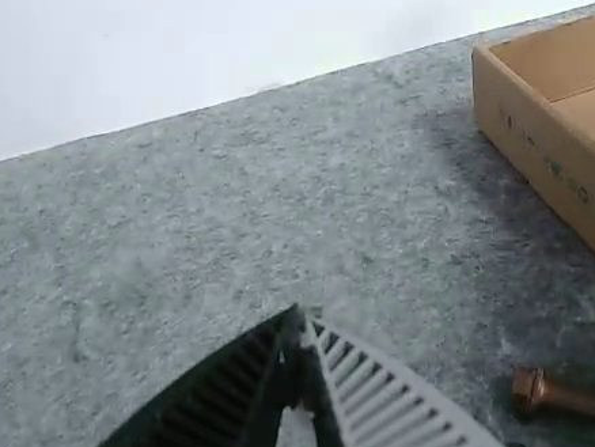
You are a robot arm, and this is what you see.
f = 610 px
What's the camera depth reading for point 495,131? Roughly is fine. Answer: 34 cm
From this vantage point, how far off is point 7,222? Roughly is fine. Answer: 38 cm
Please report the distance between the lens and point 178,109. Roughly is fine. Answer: 48 cm
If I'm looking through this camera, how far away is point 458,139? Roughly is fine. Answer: 35 cm
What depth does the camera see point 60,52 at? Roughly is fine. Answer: 46 cm
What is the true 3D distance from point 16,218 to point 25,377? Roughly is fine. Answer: 13 cm
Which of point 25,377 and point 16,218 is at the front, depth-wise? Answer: point 25,377
